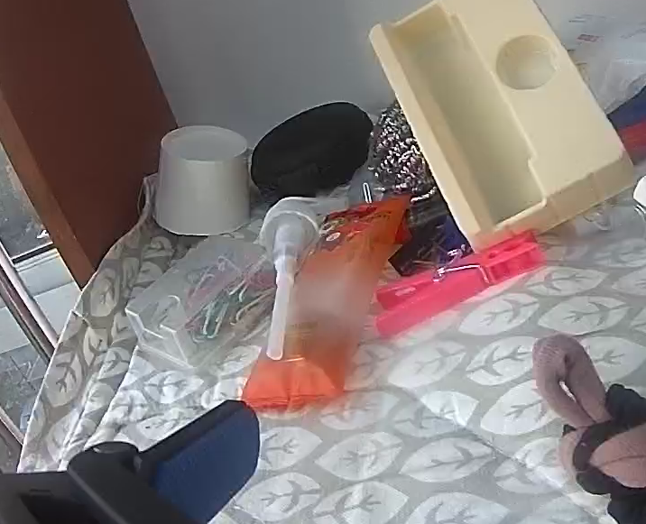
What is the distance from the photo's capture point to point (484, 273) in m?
0.23

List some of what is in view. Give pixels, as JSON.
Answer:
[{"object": "leaf-print table", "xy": [425, 480]}]

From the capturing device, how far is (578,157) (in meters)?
0.21

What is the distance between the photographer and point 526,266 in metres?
0.23

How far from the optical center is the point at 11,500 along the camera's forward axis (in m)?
0.09
